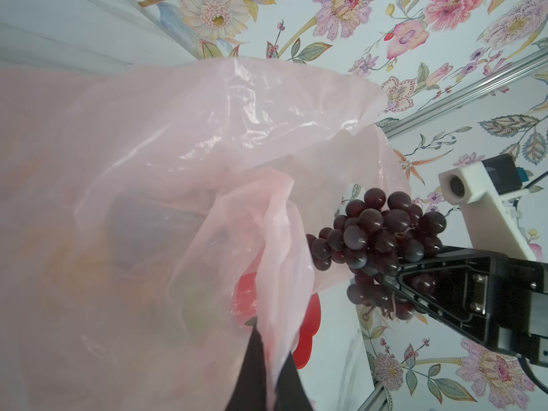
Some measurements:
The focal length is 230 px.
<question>Range to the surface at (514, 99)? No need to be exact. Spell it out.</question>
<answer>Six hundred eighty-four millimetres</answer>
<question>From the camera, how far is the surface at (400, 81)? No need to be exact. Spell it out.</question>
<answer>Six hundred ninety millimetres</answer>
<question>I want to know how far the surface at (498, 313) is from the surface at (531, 219). No need to be exact. Spell it out.</question>
<answer>Six hundred eighty millimetres</answer>
<question>In this picture, how far from the camera is the surface at (527, 229)? No need to be exact. Spell it out.</question>
<answer>Six hundred eighteen millimetres</answer>
<question>Please report the distance between the lens and the surface at (118, 22). No need to be exact. Spell it out.</question>
<answer>Three hundred fifty millimetres</answer>
